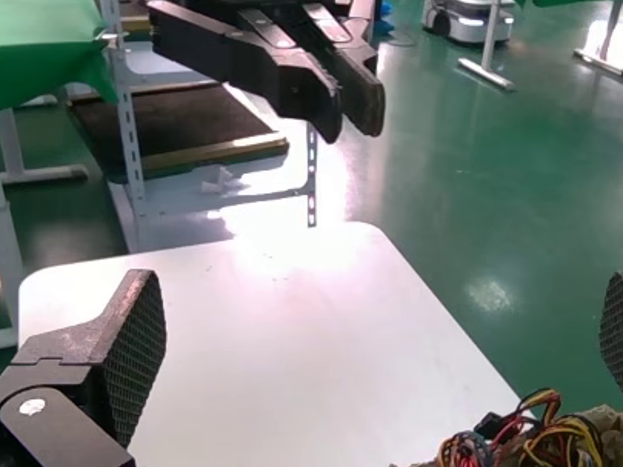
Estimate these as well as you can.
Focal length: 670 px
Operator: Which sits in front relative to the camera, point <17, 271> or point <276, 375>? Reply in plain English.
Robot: Point <276, 375> is nearer the lens.
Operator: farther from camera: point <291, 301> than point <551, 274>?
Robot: no
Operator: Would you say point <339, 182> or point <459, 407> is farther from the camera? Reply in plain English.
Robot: Looks like point <339, 182>.
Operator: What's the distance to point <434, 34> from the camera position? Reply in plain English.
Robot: Depth: 4.17 meters.
